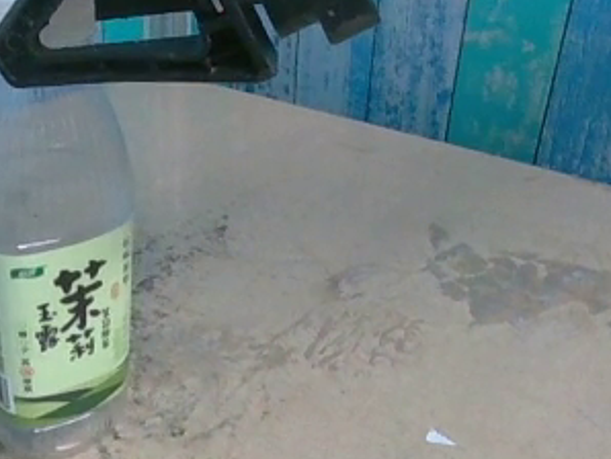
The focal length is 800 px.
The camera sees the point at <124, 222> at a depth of 29.3 cm.
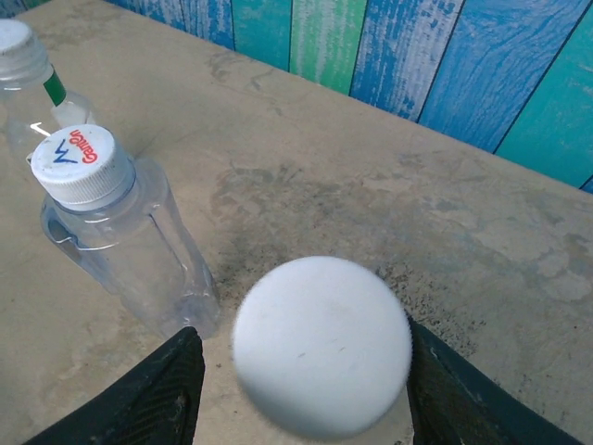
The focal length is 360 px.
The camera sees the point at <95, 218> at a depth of 14.5 cm.
